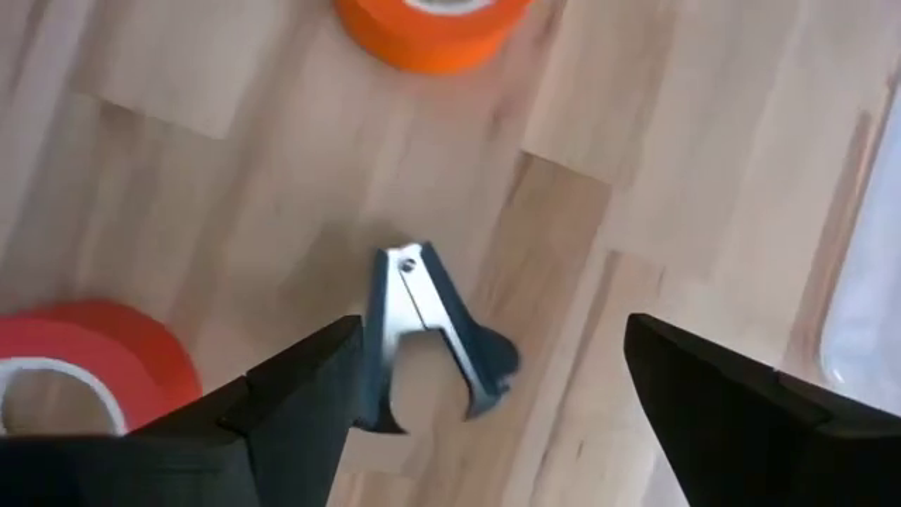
Is the gripper currently to the right of the red tape roll at pixel (x=78, y=369), so that it must move left? Write 1 for yes and 0 for no. 1
left or right of the gripper, the silvery claw-shaped staple remover at pixel (x=411, y=300)? Left, no doubt.
Teleop check: in the wrist view, should I jog up or down to line up with the red tape roll at pixel (x=78, y=369), and how far? (Unit: centimetres) Move 0.9 centimeters down.
